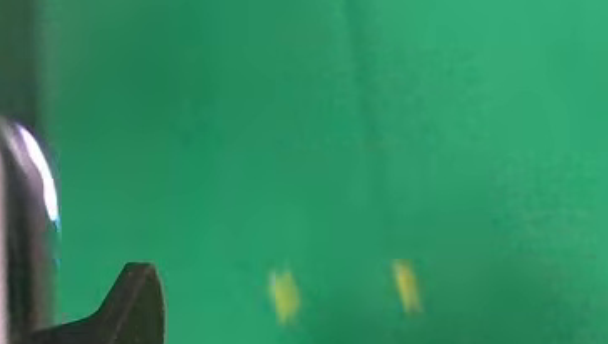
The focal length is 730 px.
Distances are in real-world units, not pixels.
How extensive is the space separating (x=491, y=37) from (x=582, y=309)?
170 mm

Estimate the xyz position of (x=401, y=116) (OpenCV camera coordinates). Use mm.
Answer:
(58, -33, 434)

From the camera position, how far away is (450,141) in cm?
42.4

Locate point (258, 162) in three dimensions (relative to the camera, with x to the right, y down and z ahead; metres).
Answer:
(-0.027, -0.005, 0.441)

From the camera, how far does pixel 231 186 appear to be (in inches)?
17.30

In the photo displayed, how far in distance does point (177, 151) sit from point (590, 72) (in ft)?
0.819

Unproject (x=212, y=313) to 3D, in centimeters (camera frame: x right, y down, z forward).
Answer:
(-5.2, 8.2, 41.9)

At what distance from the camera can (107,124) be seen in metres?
0.465

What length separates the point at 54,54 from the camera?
486 mm

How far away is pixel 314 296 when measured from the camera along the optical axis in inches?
16.19

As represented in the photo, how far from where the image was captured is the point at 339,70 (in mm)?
449

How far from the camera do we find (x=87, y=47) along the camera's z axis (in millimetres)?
484

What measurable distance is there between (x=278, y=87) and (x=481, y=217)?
146 millimetres

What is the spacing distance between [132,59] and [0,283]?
0.525ft

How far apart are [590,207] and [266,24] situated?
0.736ft

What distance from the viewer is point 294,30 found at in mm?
461

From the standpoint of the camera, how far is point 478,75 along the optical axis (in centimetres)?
43.4

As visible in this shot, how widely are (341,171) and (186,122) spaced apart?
102 mm
